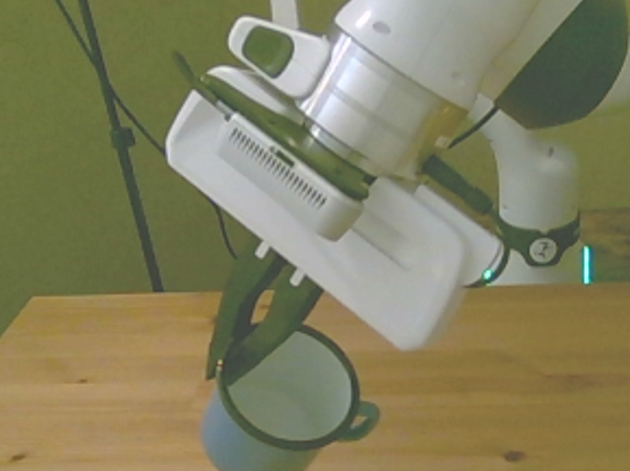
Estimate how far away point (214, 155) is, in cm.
50.0
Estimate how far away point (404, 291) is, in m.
0.468
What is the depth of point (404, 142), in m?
0.448
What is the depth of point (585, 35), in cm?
50.9
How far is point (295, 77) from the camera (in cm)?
45.5
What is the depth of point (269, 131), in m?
0.489
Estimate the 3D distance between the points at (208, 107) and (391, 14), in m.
0.130
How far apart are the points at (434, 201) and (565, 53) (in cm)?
13.6
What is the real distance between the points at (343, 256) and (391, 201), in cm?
4.1
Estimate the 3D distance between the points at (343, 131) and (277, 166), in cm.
6.0
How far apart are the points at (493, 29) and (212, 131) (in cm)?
17.3
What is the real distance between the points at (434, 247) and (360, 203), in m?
0.050
